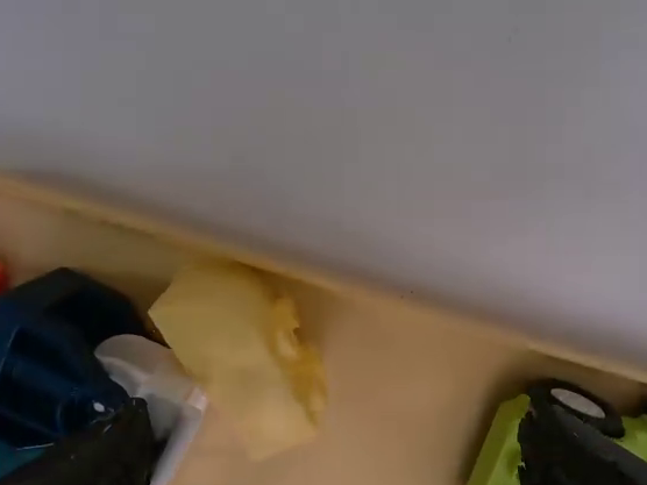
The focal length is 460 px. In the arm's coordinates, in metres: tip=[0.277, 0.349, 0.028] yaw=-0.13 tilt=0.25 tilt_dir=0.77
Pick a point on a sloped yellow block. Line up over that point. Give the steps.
Sloped yellow block: at (227, 328)
Where the gripper would land: (308, 327)
Gap right in the picture ≈ -0.023 m
Gap up in the picture ≈ 0.012 m
Picture right, in the arm's axes = (cos(yaw), sin(yaw)) = (cos(-0.13), sin(-0.13)) = (0.992, -0.130)
Picture up, in the arm's axes = (-sin(yaw), cos(yaw)) = (0.130, 0.992)
Move = gap right * picture right + gap up * picture up = -0.023 * (0.992, -0.130) + 0.012 * (0.130, 0.992) = (-0.021, 0.015) m
New position = tip + move = (0.277, 0.349) + (-0.021, 0.015) = (0.256, 0.364) m
Distance to move = sqrt((-0.021)^2 + 0.015^2) = 0.026 m
Lined up before moving (within 0.02 m)? 0.026 >= 0.02, so no
